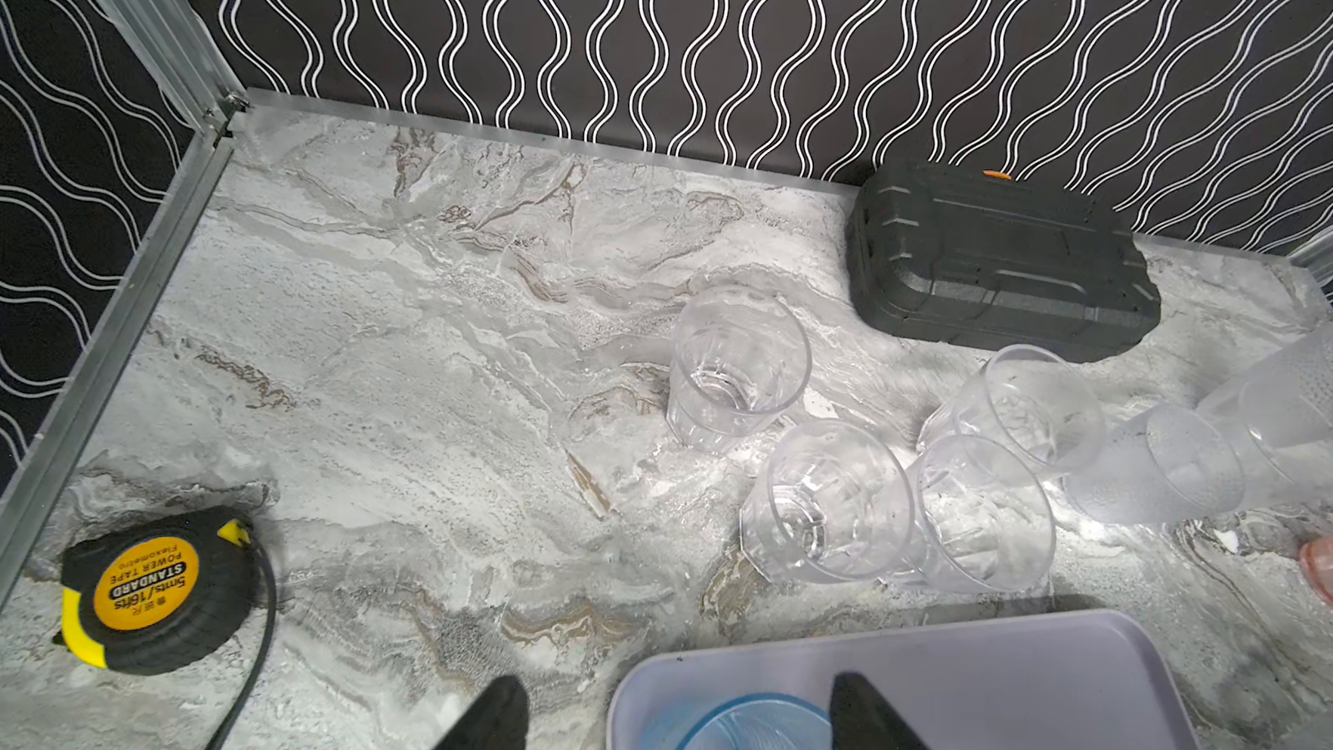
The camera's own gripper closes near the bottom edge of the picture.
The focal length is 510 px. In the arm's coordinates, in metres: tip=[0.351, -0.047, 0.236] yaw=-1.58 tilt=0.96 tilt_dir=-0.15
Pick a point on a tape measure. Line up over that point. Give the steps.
Tape measure: at (158, 584)
Going straight down, the gripper lands at: (605, 699)
Offset right in the picture ≈ -0.217 m
Offset up in the picture ≈ 0.046 m
Picture right, in the arm's axes = (cos(yaw), sin(yaw)) = (cos(-1.58), sin(-1.58)) = (-0.009, -1.000)
Picture up, in the arm's axes = (-sin(yaw), cos(yaw)) = (1.000, -0.009)
Move = offset right * picture right + offset up * picture up = -0.217 * (-0.009, -1.000) + 0.046 * (1.000, -0.009) = (0.048, 0.217) m
New position = tip + move = (0.351, -0.047) + (0.048, 0.217) = (0.399, 0.170) m
Length of the move = sqrt(0.048^2 + 0.217^2) = 0.222 m
Lined up before moving (within 0.02 m)? 0.222 >= 0.02, so no
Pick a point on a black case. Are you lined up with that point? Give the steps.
Black case: at (984, 262)
Going straight down, the gripper lands at: (605, 699)
Offset right in the picture ≈ 0.270 m
Offset up in the picture ≈ 0.284 m
Picture right, in the arm's axes = (cos(yaw), sin(yaw)) = (cos(-1.58), sin(-1.58)) = (-0.009, -1.000)
Picture up, in the arm's axes = (-sin(yaw), cos(yaw)) = (1.000, -0.009)
Move = offset right * picture right + offset up * picture up = 0.270 * (-0.009, -1.000) + 0.284 * (1.000, -0.009) = (0.282, -0.273) m
New position = tip + move = (0.351, -0.047) + (0.282, -0.273) = (0.633, -0.320) m
Length of the move = sqrt(0.282^2 + (-0.273)^2) = 0.392 m
Lined up (within 0.02 m)? 0.392 >= 0.02, so no
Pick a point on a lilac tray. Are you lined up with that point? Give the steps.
Lilac tray: at (1044, 707)
Going straight down, the gripper lands at: (605, 699)
Offset right in the picture ≈ 0.286 m
Offset up in the picture ≈ -0.005 m
Picture right, in the arm's axes = (cos(yaw), sin(yaw)) = (cos(-1.58), sin(-1.58)) = (-0.009, -1.000)
Picture up, in the arm's axes = (-sin(yaw), cos(yaw)) = (1.000, -0.009)
Move = offset right * picture right + offset up * picture up = 0.286 * (-0.009, -1.000) + (-0.005) * (1.000, -0.009) = (-0.008, -0.286) m
New position = tip + move = (0.351, -0.047) + (-0.008, -0.286) = (0.343, -0.333) m
Length of the move = sqrt((-0.008)^2 + (-0.286)^2) = 0.286 m
Lined up (within 0.02 m)? 0.286 >= 0.02, so no
